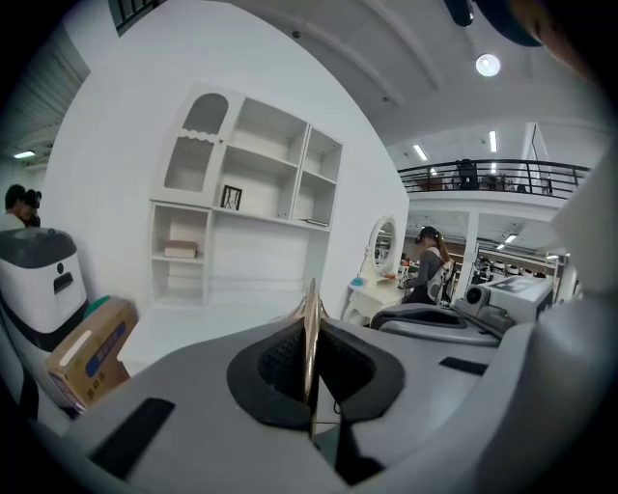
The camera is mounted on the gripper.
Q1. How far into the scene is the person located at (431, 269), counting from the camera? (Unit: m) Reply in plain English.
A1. Close to 1.235 m.

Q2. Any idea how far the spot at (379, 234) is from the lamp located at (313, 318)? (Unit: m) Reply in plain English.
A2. 1.785 m

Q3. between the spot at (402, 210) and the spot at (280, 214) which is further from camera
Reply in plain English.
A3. The spot at (402, 210) is further away.

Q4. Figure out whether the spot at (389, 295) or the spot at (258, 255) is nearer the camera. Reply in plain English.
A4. That would be the spot at (258, 255).

